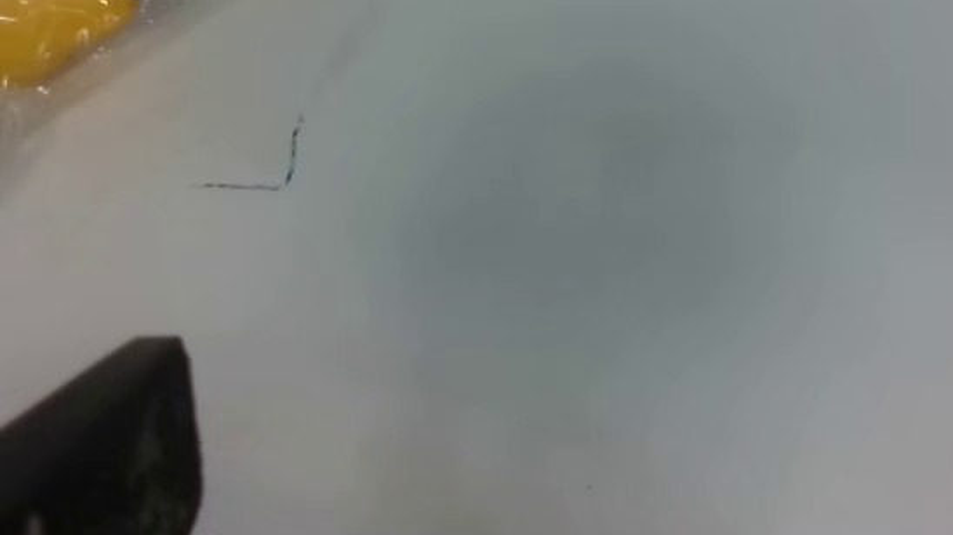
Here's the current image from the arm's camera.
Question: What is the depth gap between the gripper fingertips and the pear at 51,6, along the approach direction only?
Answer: about 0.364 m

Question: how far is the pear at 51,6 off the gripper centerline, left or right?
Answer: 0.215 m to the left

